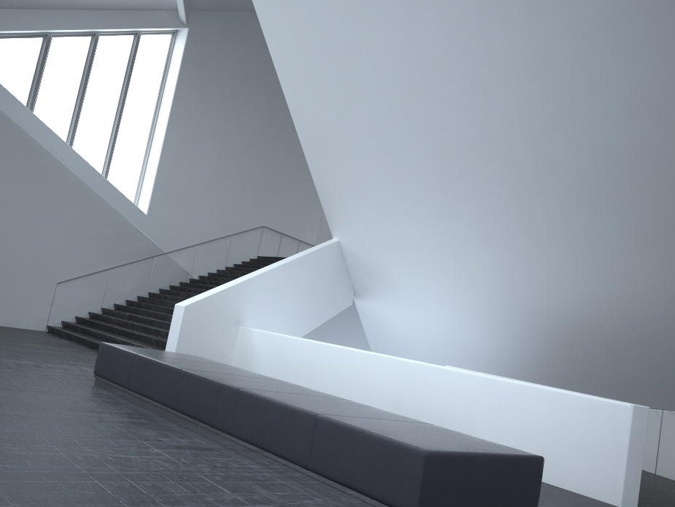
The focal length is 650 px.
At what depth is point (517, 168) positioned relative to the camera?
9871 millimetres

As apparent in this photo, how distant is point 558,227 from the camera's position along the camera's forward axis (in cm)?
1001

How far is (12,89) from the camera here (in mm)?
15950

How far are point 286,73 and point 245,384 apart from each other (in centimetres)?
864

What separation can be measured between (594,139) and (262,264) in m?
14.5

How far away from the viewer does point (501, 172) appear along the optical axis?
33.5 feet

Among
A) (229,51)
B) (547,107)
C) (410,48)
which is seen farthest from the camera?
(229,51)

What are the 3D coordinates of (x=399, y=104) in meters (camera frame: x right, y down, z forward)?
(1.05, -2.55, 11.16)

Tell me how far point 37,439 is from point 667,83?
23.3ft

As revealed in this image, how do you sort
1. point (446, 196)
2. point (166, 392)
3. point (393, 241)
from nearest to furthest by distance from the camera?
point (166, 392), point (446, 196), point (393, 241)

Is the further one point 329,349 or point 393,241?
point 393,241

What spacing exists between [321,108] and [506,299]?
5.30 m

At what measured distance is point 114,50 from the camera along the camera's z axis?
18.3m

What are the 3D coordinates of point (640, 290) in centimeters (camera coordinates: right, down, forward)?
(440, 54, 950)

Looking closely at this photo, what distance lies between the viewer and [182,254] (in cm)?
2021

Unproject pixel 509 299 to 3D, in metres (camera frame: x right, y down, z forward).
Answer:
(3.26, 0.87, 12.36)

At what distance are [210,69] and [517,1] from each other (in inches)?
564

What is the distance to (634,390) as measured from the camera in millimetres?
11149

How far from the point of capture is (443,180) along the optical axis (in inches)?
456

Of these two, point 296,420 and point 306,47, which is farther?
point 306,47

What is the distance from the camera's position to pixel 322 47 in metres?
11.8

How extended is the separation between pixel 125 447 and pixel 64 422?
2.84 ft

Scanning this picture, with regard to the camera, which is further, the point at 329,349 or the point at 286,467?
the point at 329,349
